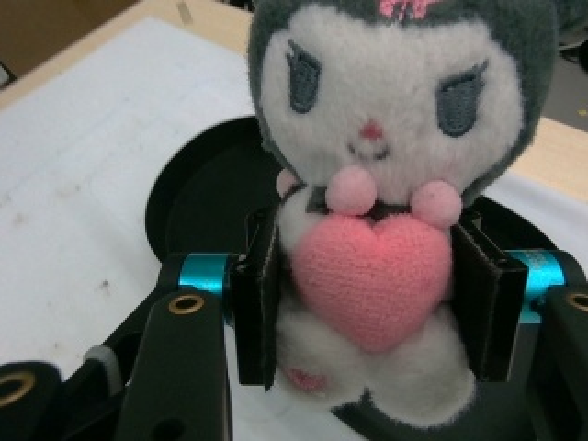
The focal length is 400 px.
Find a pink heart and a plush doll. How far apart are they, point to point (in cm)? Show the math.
Pink heart: pixel (370, 269), depth ≈ 7.4 cm
Plush doll: pixel (399, 83), depth ≈ 6.9 cm
Difference across the image ≈ 3.3 cm
Depth difference = 7.4 − 6.9 = 0.5 cm
Distance = √(difference across the image² + depth difference²) = √(3.3² + 0.5²) = 3.3 cm
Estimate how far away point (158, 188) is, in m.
0.303
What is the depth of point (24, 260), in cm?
32.0
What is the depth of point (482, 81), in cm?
7.0
